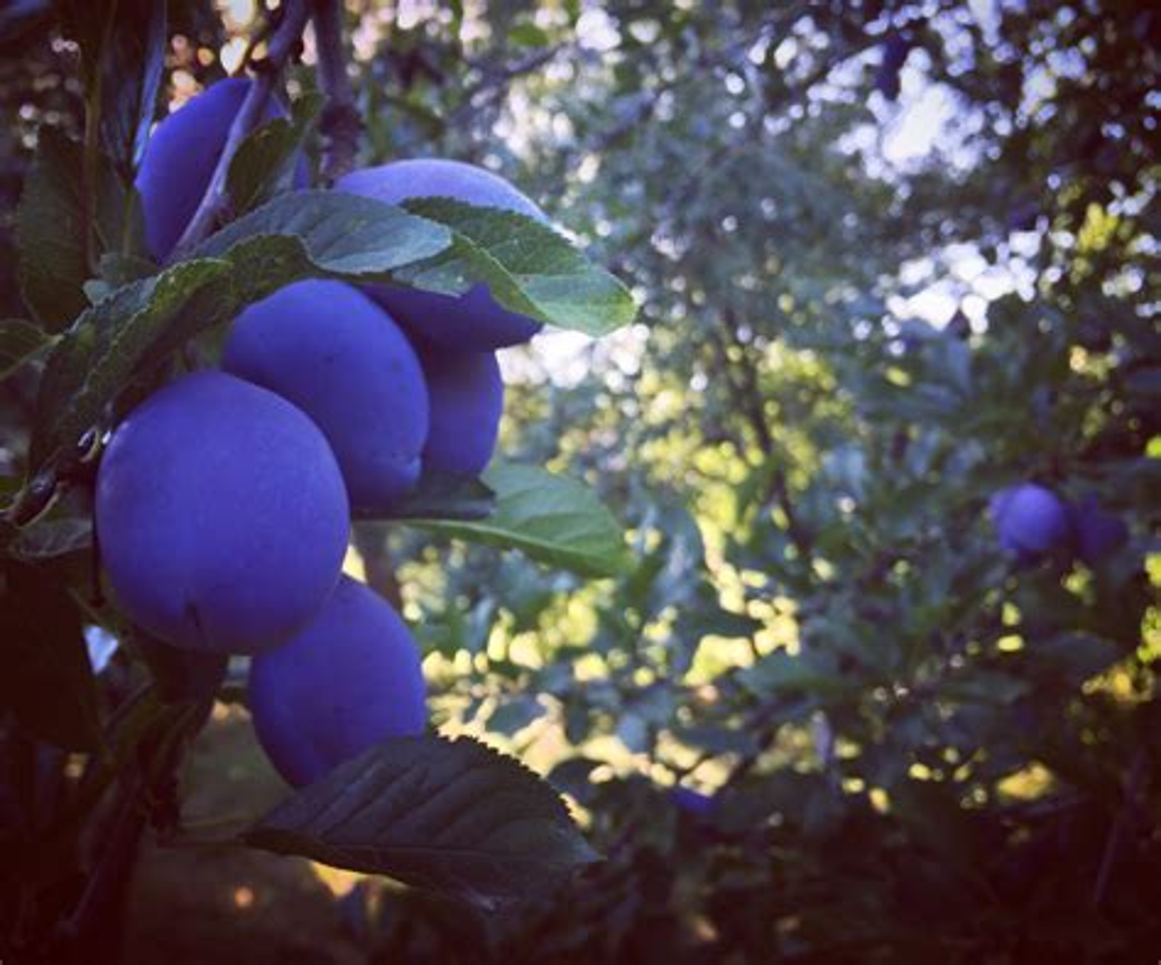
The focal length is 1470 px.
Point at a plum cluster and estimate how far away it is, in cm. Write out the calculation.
Pixel: (297, 459)
Endpoints: (278, 106), (278, 767)
Size in the image = 767 − 106 = 661 px
True size ≈ 10.9 cm
Depth = focal length × true size / size in the image = 1470 × 10.9 / 661 = 24.2 cm
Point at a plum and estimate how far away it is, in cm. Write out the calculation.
Pixel: (221, 515)
Endpoints: (192, 375), (248, 652)
Size in the image = √((248 − 192)² + (652 − 375)²) = 283 px
True size ≈ 4.3 cm
Depth = focal length × true size / size in the image = 1470 × 4.3 / 283 = 22.3 cm
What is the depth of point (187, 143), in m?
0.262
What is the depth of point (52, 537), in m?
0.256
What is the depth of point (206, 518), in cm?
22.2
